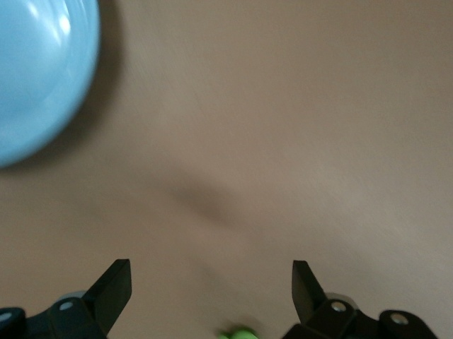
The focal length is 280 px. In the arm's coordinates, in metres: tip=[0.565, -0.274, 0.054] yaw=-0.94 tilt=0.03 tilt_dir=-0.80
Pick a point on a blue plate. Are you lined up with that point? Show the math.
Blue plate: at (49, 37)
Going straight down, the gripper lands at: (213, 242)
Gap right in the image ≈ -0.115 m
Gap up in the image ≈ 0.161 m
Image right, in the arm's axes = (cos(yaw), sin(yaw)) = (cos(-0.94), sin(-0.94)) = (0.590, -0.808)
Image up, in the arm's axes = (-sin(yaw), cos(yaw)) = (0.808, 0.590)
Move = gap right × image right + gap up × image up = -0.115 × (0.590, -0.808) + 0.161 × (0.808, 0.590) = (0.062, 0.188) m
Target = tip + move = (0.565, -0.274) + (0.062, 0.188) = (0.627, -0.086) m
Distance to move = √(0.062² + 0.188²) = 0.198 m
Lined up (within 0.02 m)? 0.198 ≥ 0.02, so no
